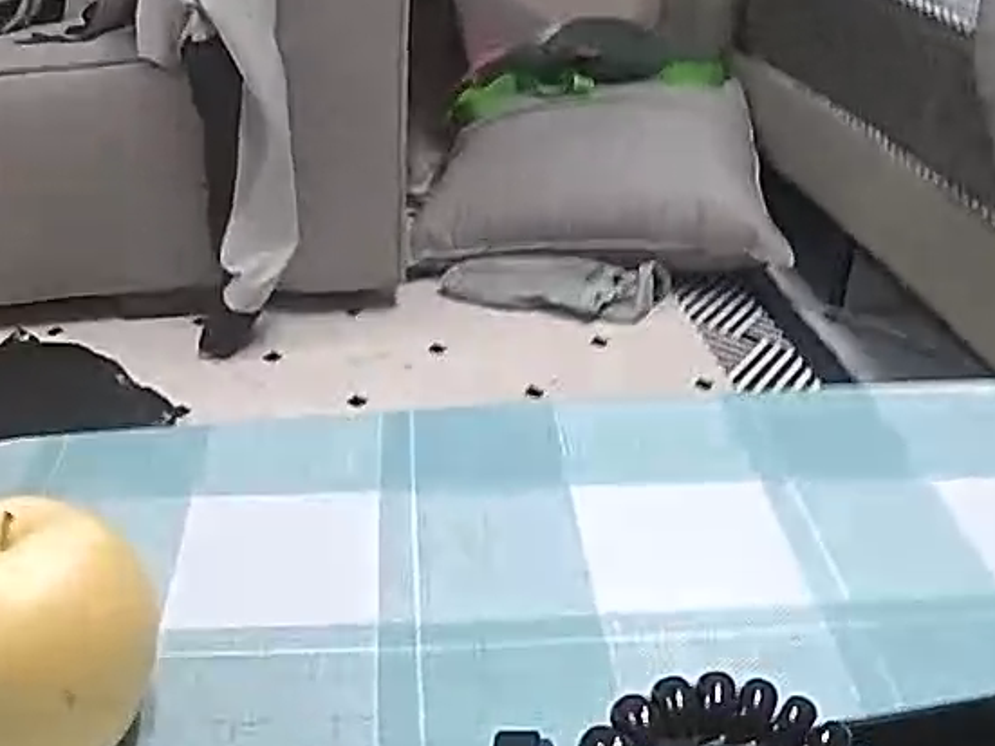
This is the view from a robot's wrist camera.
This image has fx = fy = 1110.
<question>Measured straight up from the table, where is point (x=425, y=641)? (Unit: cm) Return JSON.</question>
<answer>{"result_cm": 0.0}</answer>
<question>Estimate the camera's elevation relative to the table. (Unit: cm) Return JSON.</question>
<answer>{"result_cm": 23.4}</answer>
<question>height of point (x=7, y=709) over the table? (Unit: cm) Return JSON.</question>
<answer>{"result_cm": 4.3}</answer>
